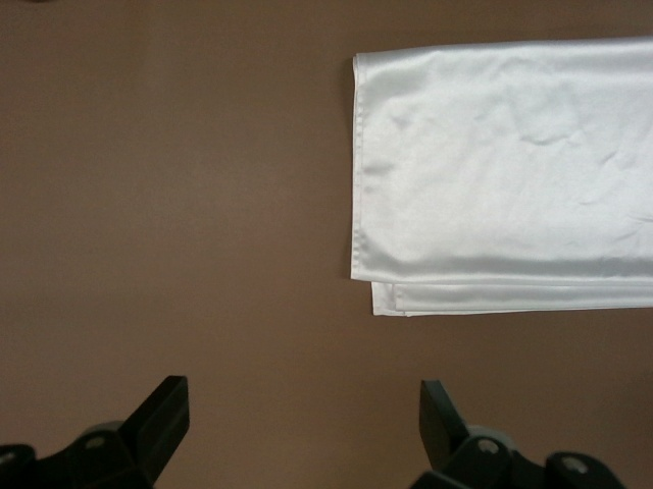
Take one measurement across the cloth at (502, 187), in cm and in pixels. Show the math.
Actual size ≈ 35.9 cm
Edge pixels: (498, 43), (507, 310)
Apparent size = √((507 − 498)² + (310 − 43)²) = 267 px
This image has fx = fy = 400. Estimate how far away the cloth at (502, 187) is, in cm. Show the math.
Depth = focal length × actual size ÷ apparent size = 400 × 35.9 ÷ 267 = 53.8 cm
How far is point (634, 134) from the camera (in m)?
0.524
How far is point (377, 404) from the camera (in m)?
0.578
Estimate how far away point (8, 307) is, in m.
0.587
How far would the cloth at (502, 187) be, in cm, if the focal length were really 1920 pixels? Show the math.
Depth = focal length × actual size ÷ apparent size = 1920 × 35.9 ÷ 267 = 258.2 cm
